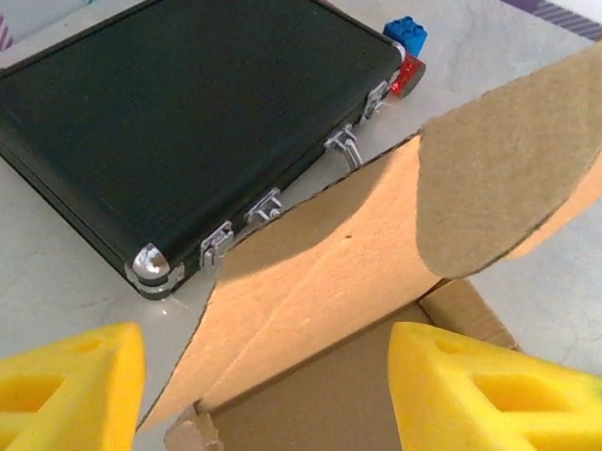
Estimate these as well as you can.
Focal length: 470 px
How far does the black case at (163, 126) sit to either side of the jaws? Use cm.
7.0 cm to the left

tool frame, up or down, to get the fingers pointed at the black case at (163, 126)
Down

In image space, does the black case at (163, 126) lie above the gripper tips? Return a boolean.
True

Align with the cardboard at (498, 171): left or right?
Right

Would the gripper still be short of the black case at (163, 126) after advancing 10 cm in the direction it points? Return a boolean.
True

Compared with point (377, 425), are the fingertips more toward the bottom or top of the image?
Top

